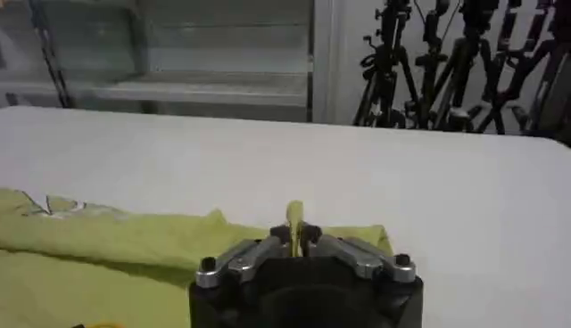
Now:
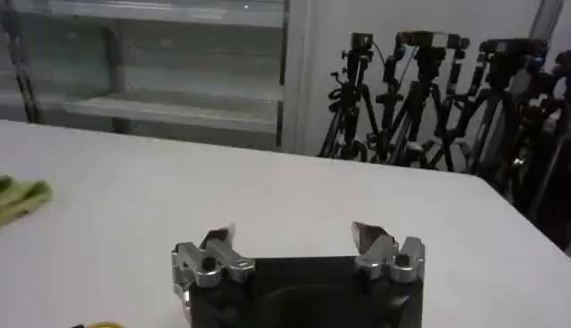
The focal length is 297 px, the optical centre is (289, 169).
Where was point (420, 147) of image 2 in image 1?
[466, 114]
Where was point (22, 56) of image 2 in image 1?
[52, 47]
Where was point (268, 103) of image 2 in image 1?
[296, 76]
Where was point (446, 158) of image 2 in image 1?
[497, 124]
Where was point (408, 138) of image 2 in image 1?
[452, 104]
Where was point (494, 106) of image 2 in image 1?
[559, 59]
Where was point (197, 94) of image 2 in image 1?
[222, 72]
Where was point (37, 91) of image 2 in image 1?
[67, 80]
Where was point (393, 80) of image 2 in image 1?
[435, 39]
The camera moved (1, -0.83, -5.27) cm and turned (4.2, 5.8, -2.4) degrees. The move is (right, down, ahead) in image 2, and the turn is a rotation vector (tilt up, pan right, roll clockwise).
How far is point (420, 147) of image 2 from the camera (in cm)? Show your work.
Same point in image 1: (466, 114)
Lens distortion: small
Corrected for the turn = (466, 114) rotated by (-4.2, -5.8, 2.4) degrees = (428, 145)
Parallax in x = 428 − 420 = 8 px, too small to triangulate
Depth ≈ 123.5 cm
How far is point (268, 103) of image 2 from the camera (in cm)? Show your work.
Same point in image 1: (296, 76)
Lens distortion: small
Corrected for the turn = (296, 76) rotated by (-4.2, -5.8, 2.4) degrees = (269, 99)
Parallax in y = 99 − 103 = -4 px, too small to triangulate
Depth ≈ 137.7 cm
